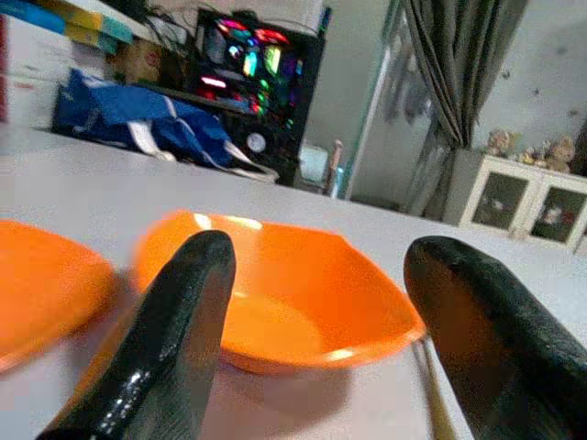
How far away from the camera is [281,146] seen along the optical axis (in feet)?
3.464

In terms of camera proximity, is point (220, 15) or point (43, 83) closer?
point (43, 83)

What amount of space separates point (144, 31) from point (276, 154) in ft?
1.843

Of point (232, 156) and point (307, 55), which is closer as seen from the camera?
point (232, 156)

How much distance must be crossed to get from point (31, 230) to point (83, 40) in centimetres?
77.5

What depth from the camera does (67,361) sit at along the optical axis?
0.643ft

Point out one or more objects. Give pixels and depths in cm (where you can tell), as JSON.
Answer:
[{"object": "spoon handle", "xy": [438, 412]}, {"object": "bowl", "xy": [275, 293], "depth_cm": 30.0}]

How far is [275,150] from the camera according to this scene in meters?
1.023

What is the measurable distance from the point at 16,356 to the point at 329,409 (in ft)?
0.531

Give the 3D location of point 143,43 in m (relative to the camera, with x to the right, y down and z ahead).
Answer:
(-0.457, -0.524, 1.117)

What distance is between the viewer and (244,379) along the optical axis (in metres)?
0.216

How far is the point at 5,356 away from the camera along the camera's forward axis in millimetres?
176

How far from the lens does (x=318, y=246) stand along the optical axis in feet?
1.051

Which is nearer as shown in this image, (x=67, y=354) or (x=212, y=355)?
(x=212, y=355)

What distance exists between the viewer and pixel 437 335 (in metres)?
0.089

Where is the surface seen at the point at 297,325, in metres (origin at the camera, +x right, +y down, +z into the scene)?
(0.003, 0.082, 0.274)

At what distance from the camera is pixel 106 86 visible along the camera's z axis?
814 mm

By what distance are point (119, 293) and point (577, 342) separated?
26.9cm
